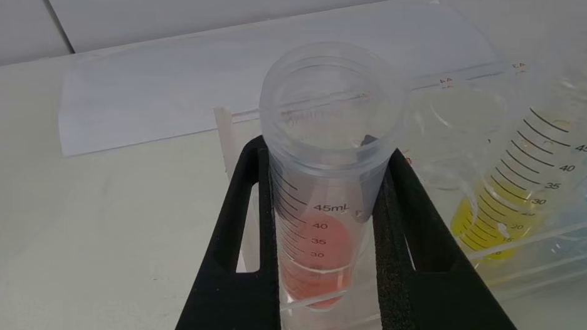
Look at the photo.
Input: Pick the farther one: pixel (x=340, y=198) or pixel (x=170, y=320). Reply in plain English.
Output: The farther one is pixel (x=170, y=320).
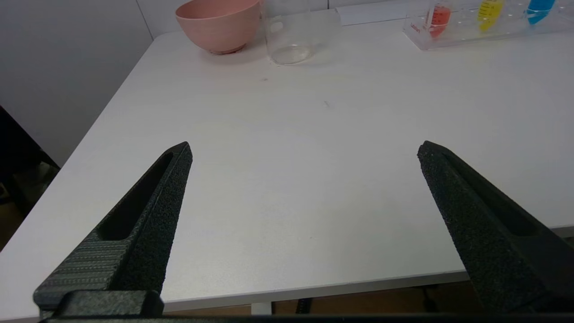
Input: Pick the farther one: pixel (x=220, y=60) or pixel (x=343, y=308). Reply in plain English.
Output: The farther one is pixel (x=220, y=60).
